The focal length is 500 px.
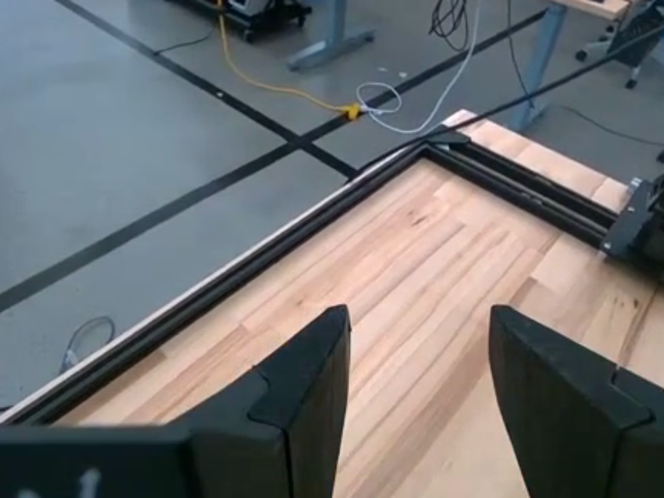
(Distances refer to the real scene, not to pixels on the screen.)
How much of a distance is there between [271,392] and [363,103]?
2.722 meters

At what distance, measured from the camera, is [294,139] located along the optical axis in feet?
7.805

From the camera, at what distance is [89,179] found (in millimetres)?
2086

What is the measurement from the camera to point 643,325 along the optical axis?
22.68 inches

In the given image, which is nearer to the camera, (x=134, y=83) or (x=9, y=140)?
(x=9, y=140)

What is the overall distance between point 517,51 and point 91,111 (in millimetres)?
2578

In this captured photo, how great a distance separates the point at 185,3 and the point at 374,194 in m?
3.251

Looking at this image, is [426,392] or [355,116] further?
[355,116]

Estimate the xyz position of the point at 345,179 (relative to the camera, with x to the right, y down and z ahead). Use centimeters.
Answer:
(6.2, -30.4, 217.3)

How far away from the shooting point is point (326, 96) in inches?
106.09

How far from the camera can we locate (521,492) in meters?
0.439

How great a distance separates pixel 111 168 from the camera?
214.5 centimetres

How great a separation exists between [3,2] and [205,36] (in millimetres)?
1257

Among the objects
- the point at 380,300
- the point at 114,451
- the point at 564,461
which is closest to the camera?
the point at 114,451

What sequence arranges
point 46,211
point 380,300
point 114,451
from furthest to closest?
point 46,211 → point 380,300 → point 114,451

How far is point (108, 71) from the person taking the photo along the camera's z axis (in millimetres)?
2712

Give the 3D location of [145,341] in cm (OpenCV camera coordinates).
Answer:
(-18.8, 9.5, 52.5)

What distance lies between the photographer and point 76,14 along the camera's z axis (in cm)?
317.5

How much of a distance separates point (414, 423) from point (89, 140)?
221.0 centimetres

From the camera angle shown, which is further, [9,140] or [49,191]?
[9,140]

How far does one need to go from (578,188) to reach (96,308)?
1.450 metres

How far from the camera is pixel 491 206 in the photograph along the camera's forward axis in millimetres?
724

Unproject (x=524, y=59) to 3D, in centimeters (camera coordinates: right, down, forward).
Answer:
(126.7, -124.6, 314.5)
